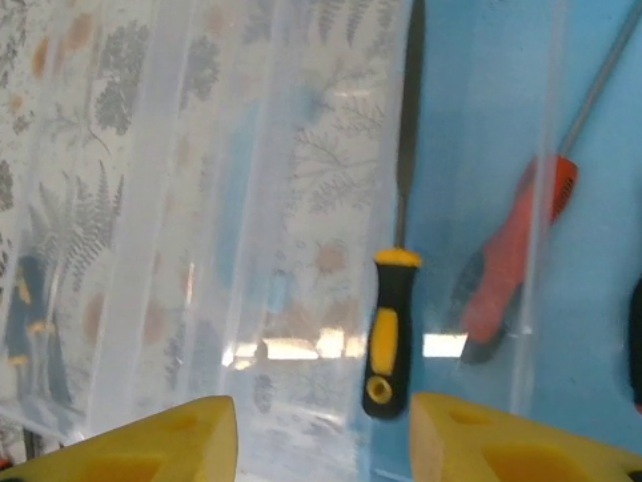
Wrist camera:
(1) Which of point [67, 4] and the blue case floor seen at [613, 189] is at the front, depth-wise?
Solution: blue case floor seen at [613, 189]
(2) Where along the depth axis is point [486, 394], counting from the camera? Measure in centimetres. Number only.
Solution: 25
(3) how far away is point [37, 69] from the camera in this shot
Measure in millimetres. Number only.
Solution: 440
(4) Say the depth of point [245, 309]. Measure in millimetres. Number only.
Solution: 318
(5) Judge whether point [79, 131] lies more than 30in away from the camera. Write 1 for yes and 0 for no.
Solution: 0
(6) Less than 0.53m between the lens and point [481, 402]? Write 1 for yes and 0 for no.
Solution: 1
